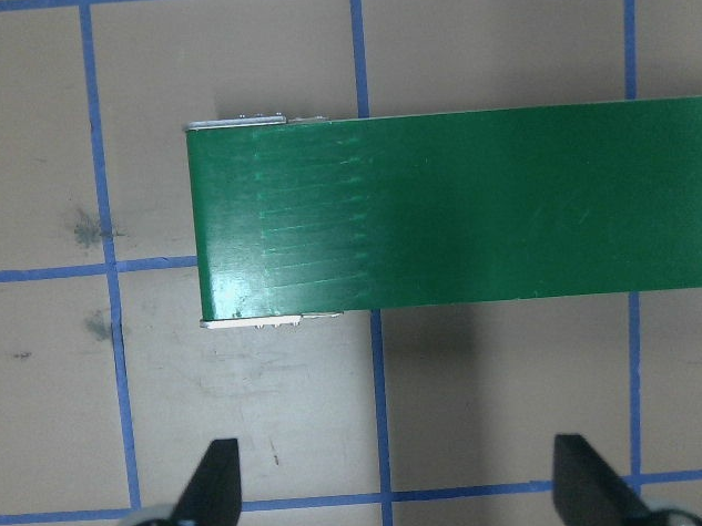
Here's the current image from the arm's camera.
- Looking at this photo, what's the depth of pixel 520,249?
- Around 0.404 meters.
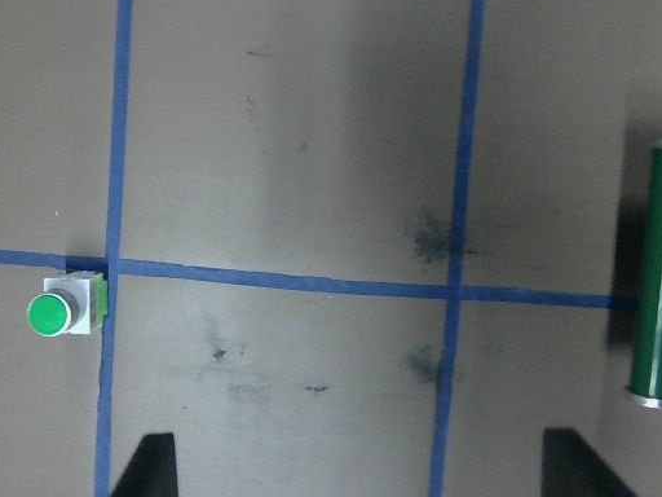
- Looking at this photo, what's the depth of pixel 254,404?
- Around 0.431 meters.
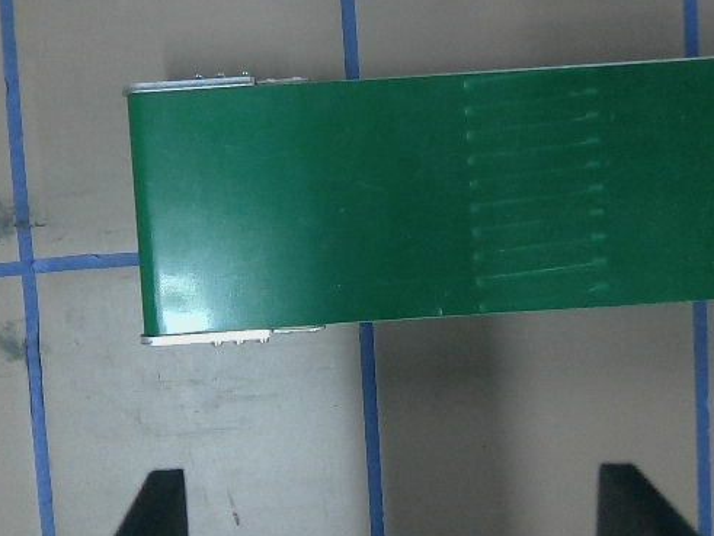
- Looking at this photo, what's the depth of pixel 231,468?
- Around 0.494 meters.
